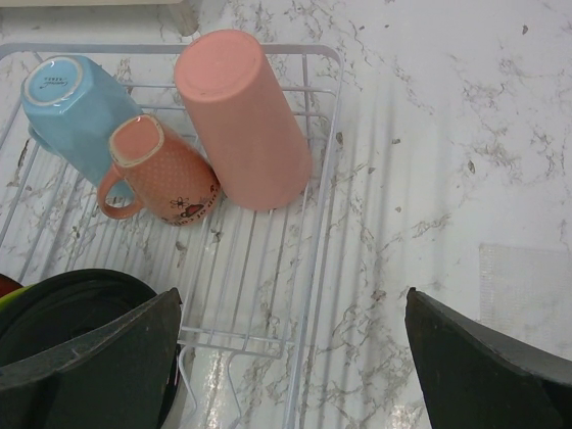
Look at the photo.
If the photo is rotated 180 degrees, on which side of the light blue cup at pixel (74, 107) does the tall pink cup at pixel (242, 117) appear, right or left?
left
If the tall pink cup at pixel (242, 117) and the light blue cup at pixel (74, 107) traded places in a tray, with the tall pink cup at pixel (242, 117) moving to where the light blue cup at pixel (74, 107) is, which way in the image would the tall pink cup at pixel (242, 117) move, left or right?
left
